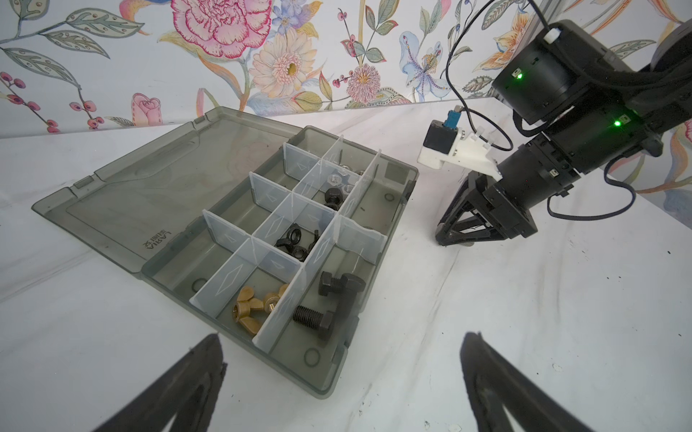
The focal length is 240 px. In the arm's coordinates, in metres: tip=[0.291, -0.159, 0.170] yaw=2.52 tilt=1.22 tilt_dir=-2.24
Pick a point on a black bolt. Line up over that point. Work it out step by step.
Black bolt: at (318, 321)
Where the gripper would land: (322, 398)
Error right in the image ≈ -0.005 m
Error up in the image ≈ 0.062 m
Image right, in the arm's axes = (cos(yaw), sin(yaw)) = (cos(2.52), sin(2.52)) = (-0.813, 0.582)
Image up, in the arm's axes = (-sin(yaw), cos(yaw)) = (-0.582, -0.813)
Move = error right × image right + error up × image up = -0.005 × (-0.813, 0.582) + 0.062 × (-0.582, -0.813) = (-0.032, -0.053) m
Target = tip + move = (0.291, -0.159) + (-0.032, -0.053) = (0.259, -0.212) m
Length of the move = √((-0.032)² + (-0.053)²) = 0.062 m
Lined up to begin with (within 0.02 m)? 0.062 ≥ 0.02, so no
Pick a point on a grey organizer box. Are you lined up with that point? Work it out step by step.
Grey organizer box: at (135, 210)
Where the gripper would land: (322, 398)
Error right in the image ≈ -0.246 m
Error up in the image ≈ 0.189 m
Image right, in the arm's axes = (cos(yaw), sin(yaw)) = (cos(2.52), sin(2.52)) = (-0.813, 0.582)
Image up, in the arm's axes = (-sin(yaw), cos(yaw)) = (-0.582, -0.813)
Move = error right × image right + error up × image up = -0.246 × (-0.813, 0.582) + 0.189 × (-0.582, -0.813) = (0.090, -0.297) m
Target = tip + move = (0.291, -0.159) + (0.090, -0.297) = (0.381, -0.456) m
Length of the move = √(0.090² + (-0.297)²) = 0.310 m
Lined up (within 0.02 m)? 0.310 ≥ 0.02, so no
